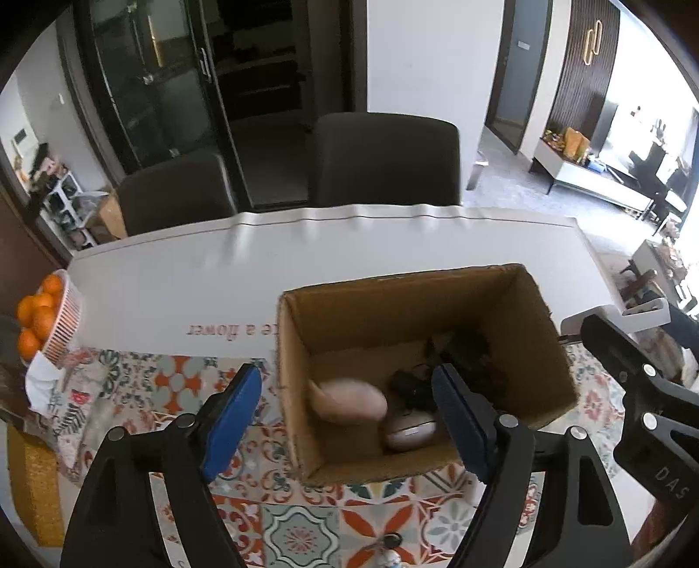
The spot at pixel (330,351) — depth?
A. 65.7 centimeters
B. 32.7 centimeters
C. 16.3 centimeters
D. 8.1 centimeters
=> B. 32.7 centimeters
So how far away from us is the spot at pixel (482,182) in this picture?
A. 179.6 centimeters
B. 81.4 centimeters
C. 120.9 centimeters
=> A. 179.6 centimeters
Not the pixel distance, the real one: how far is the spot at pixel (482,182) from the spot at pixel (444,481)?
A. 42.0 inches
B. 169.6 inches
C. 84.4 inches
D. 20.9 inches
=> C. 84.4 inches
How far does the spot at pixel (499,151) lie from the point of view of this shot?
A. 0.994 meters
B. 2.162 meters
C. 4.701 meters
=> B. 2.162 meters
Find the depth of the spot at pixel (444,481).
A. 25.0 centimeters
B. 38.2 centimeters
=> A. 25.0 centimeters
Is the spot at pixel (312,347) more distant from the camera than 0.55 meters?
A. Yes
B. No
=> B. No
